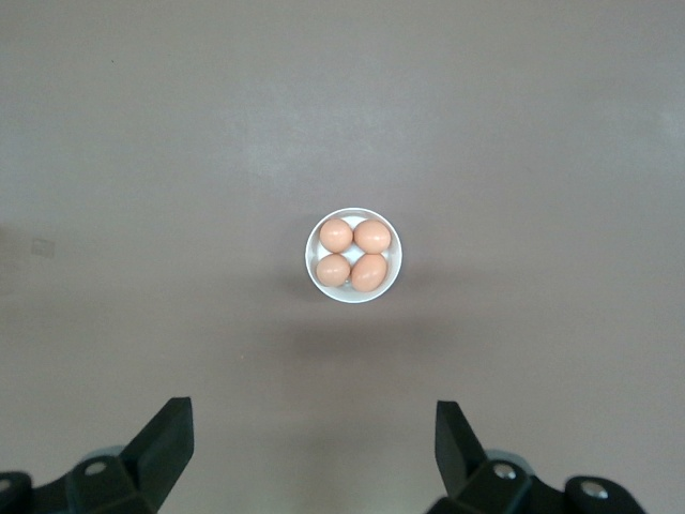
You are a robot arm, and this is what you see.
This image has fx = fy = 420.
Query: Would you say the topmost egg at pixel 336,232 is wider than 80 mm?
Result: no
Query: What's the as-the-crow-flies distance from the topmost egg at pixel 336,232 to the bowl at pixel 353,214?
Result: about 44 mm
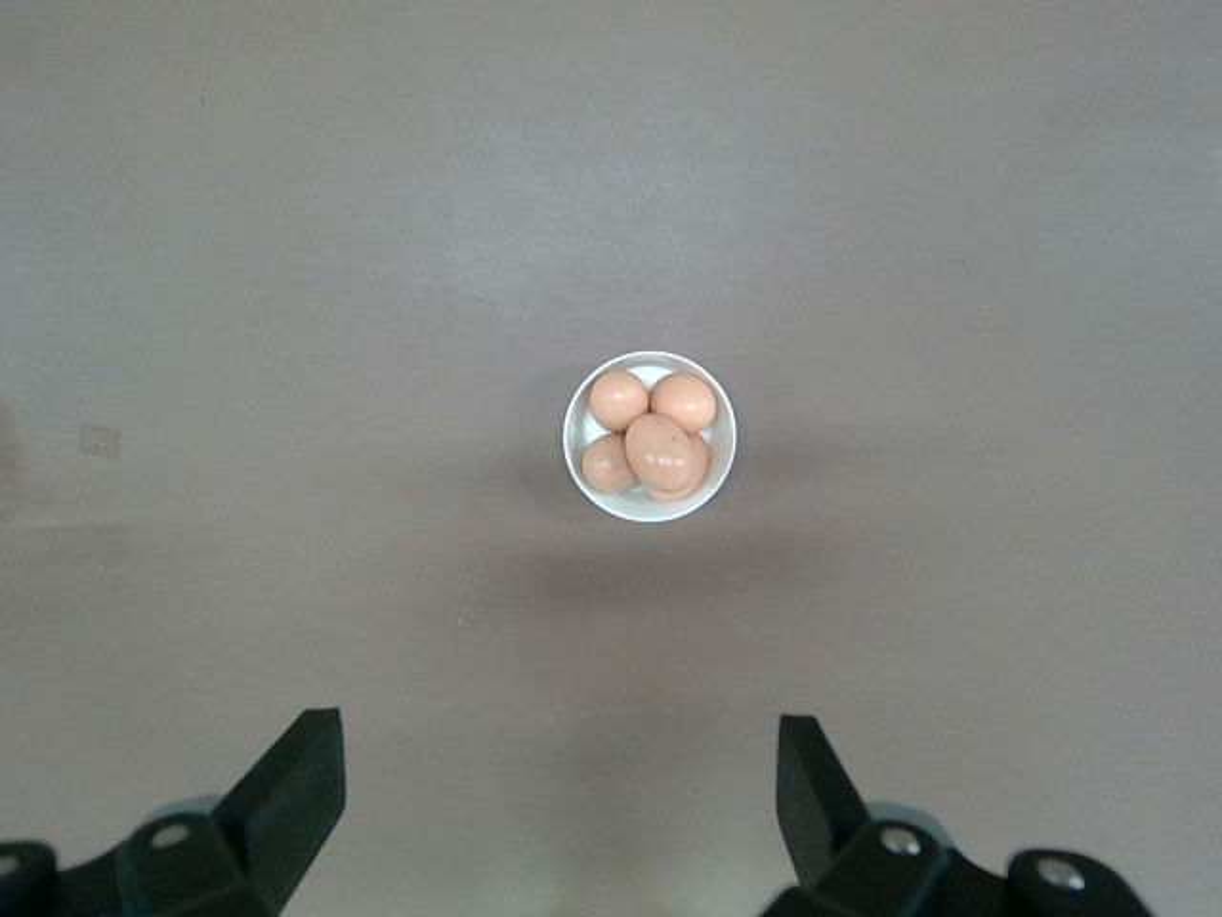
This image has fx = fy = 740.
Query: Would you say the egg at pixel 617,392 is wider than 90 mm?
Result: no
Query: What's the as-the-crow-flies distance from the bowl at pixel 634,505 to the egg at pixel 617,392?
Result: about 83 mm
